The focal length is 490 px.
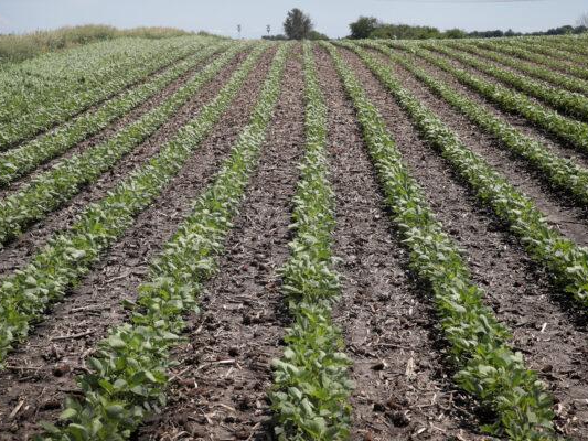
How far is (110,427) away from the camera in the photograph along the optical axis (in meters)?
3.25

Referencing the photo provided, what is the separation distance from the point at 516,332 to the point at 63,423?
454cm

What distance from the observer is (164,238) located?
7.47 meters

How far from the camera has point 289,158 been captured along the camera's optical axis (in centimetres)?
1176

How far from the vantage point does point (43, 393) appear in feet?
13.7

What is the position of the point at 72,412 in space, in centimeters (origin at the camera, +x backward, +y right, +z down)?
(-314, -144, 125)

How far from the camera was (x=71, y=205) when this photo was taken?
28.4 ft

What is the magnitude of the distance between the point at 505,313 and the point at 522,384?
187cm

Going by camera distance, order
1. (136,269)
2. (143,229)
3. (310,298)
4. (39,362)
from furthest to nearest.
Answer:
1. (143,229)
2. (136,269)
3. (310,298)
4. (39,362)

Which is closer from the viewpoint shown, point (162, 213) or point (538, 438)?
point (538, 438)

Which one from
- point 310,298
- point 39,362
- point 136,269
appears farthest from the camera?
point 136,269

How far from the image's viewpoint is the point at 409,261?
22.5ft

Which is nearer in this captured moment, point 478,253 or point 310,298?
point 310,298

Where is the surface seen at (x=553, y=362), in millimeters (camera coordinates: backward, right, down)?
(-4940, 2566, 1404)

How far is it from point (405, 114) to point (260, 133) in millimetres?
5784

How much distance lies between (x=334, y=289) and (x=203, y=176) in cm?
542

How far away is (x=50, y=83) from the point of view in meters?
20.3

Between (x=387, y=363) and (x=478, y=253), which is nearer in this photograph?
(x=387, y=363)

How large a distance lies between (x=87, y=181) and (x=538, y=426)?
29.3 feet

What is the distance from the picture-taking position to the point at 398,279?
6463mm

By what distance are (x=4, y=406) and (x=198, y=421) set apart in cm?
161

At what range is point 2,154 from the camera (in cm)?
1062

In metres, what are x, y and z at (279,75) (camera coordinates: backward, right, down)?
(-23.90, -0.70, -7.07)
